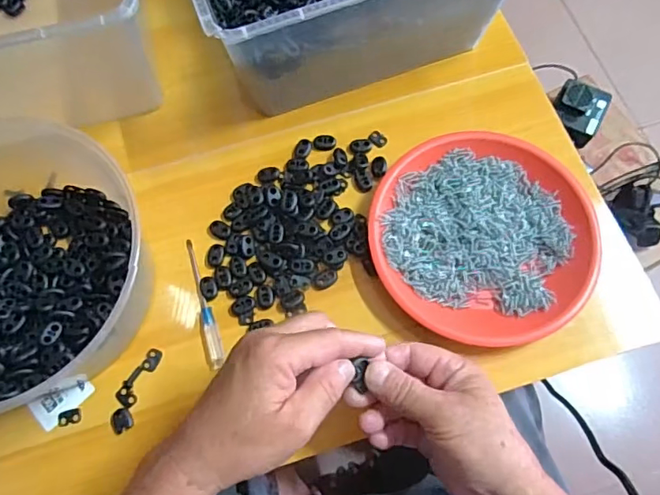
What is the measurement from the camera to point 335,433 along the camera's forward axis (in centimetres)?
41.7

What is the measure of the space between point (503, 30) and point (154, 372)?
1.603ft

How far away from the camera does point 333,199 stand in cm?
48.5

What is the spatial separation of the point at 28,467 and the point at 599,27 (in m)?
1.303

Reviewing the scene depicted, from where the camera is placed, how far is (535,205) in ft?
1.532

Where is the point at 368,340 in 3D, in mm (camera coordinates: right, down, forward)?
(26, 63, 349)

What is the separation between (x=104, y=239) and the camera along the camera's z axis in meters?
0.461

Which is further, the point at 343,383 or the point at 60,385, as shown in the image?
the point at 60,385

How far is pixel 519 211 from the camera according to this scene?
18.25 inches

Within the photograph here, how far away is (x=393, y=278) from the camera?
0.437 metres

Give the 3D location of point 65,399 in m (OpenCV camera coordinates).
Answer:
(-0.222, 0.128, 0.432)

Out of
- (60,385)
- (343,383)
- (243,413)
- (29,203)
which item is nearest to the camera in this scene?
(243,413)

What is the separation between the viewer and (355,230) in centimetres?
47.2

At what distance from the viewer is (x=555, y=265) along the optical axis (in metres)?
0.451

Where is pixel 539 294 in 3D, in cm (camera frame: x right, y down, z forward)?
(17.9, 4.0, 43.9)

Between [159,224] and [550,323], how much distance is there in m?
0.357

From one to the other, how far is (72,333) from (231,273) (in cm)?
13.6

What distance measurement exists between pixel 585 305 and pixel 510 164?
14.2cm

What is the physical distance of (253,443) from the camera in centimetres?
29.5

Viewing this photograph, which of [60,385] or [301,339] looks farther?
[60,385]

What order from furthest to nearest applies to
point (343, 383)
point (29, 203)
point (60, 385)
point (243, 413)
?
1. point (29, 203)
2. point (60, 385)
3. point (343, 383)
4. point (243, 413)

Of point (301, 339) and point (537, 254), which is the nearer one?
point (301, 339)

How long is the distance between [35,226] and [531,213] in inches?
17.98
